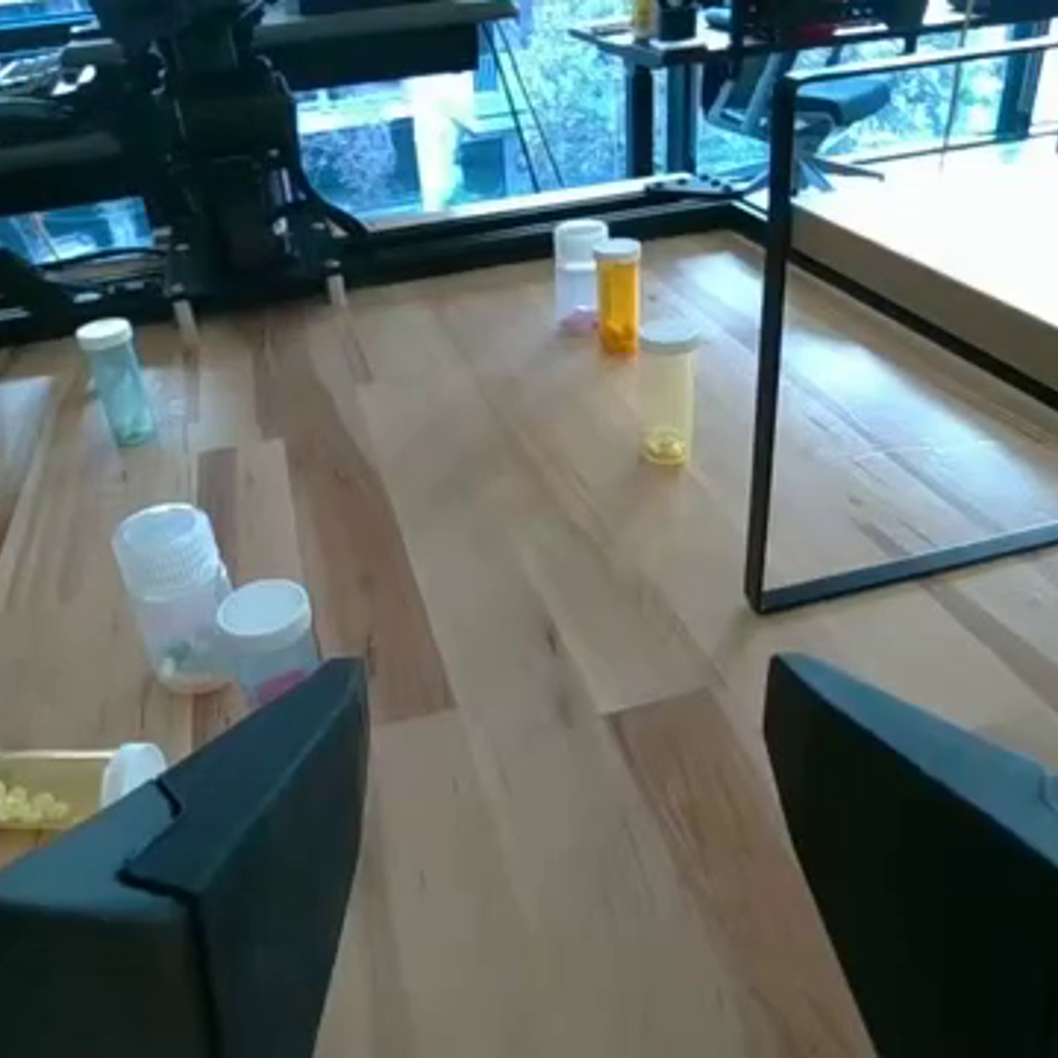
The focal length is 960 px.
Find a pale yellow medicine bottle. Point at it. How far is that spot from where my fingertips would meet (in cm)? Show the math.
Where the fingertips would meet: pixel (584, 690), depth ≈ 10.9 cm
Pale yellow medicine bottle: pixel (665, 365), depth ≈ 42.7 cm
Forward = object depth - fingertip depth = 42.7 - 10.9 = 31.8 cm
Right of the fingertips ≈ 6.7 cm
Down from the fingertips ≈ -9.1 cm
Distance = √(forward² + right² + down²) = √(31.8² + 6.7² + (-9.1)²) = 33.7 cm
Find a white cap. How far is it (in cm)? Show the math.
Position in the image: (268, 606)
Opposite edges: (218, 627), (306, 605)
Size in the image = √((306 - 218)² + (627 - 605)²) = 91 px
Physical size ≈ 2.5 cm
Distance from the camera = focal length × physical size / size in the image = 960 × 2.5 / 91 = 26.4 cm
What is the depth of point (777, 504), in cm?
41.0
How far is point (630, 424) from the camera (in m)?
0.482
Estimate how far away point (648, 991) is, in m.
0.231
